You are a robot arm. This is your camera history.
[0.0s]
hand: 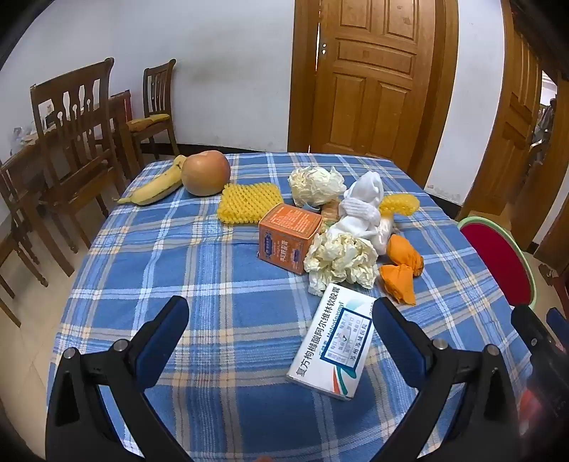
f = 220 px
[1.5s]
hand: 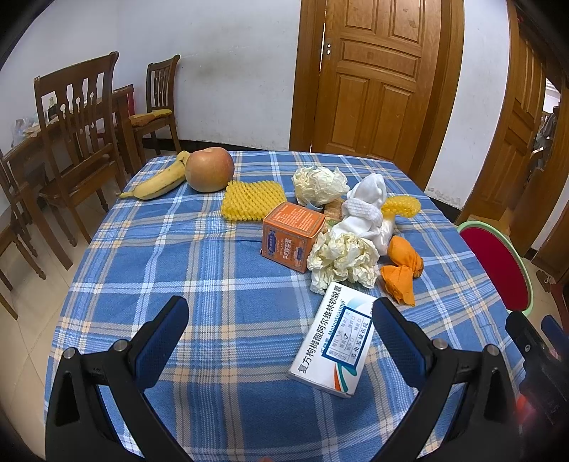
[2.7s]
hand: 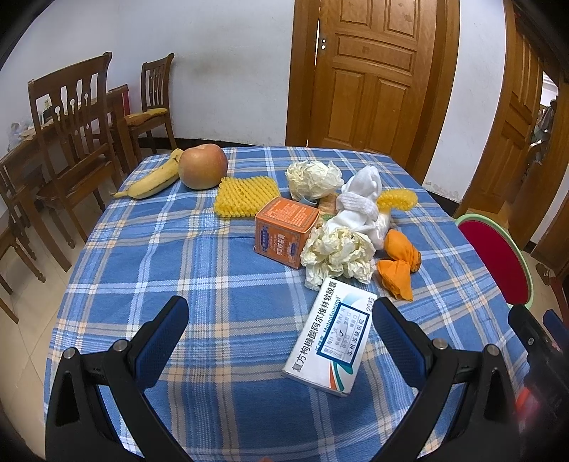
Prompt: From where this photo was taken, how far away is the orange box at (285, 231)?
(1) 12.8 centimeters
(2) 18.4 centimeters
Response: 2

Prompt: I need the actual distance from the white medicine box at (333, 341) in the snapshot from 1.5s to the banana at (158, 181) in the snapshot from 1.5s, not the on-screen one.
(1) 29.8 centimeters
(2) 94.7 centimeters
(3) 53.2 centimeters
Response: 1

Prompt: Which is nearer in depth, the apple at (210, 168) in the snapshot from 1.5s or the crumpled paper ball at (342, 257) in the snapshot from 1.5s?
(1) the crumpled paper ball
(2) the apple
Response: 1

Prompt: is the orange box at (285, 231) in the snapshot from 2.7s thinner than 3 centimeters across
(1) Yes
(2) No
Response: 2

